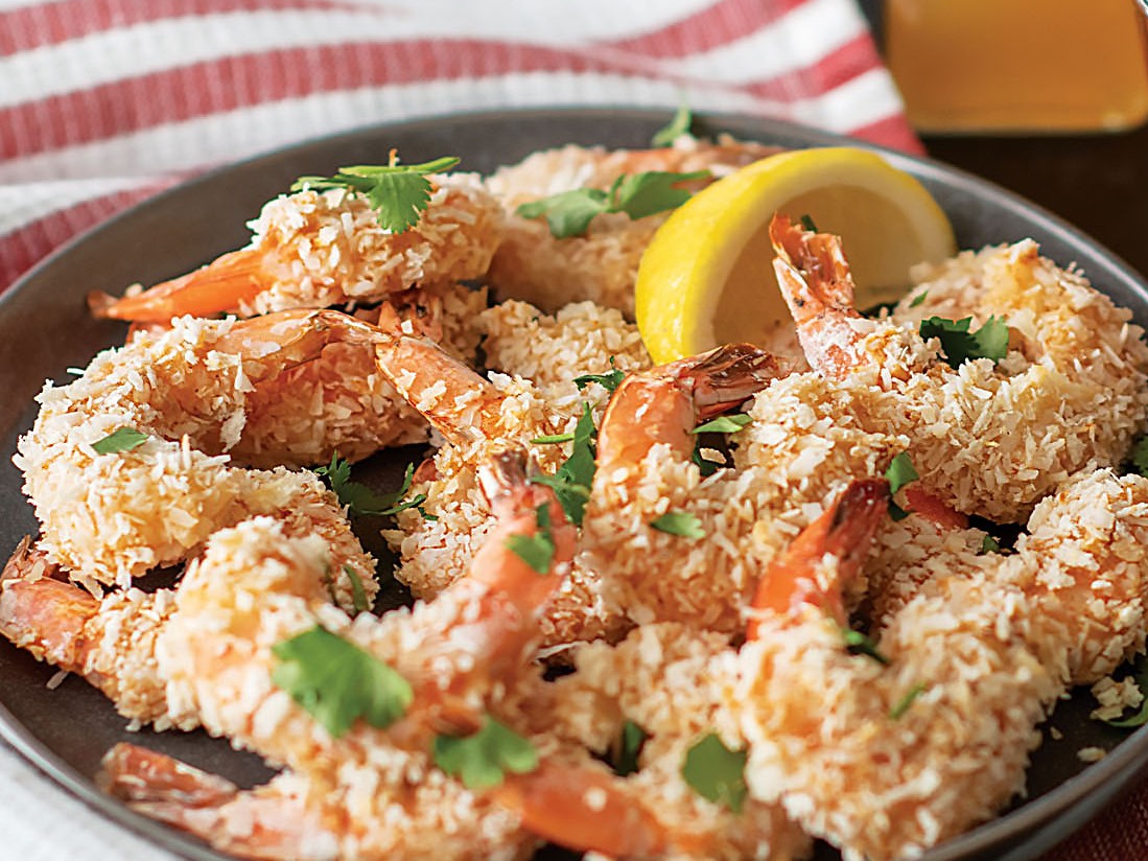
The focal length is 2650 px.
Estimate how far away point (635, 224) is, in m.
0.534
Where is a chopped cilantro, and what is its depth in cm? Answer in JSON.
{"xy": [612, 200], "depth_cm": 53.4}
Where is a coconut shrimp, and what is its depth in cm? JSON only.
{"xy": [412, 642], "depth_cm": 41.8}
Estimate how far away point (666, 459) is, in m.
0.444
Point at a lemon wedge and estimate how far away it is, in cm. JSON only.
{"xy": [735, 247], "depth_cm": 50.2}
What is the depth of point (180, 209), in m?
0.551
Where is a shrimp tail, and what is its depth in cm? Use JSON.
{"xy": [190, 291], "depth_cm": 50.9}
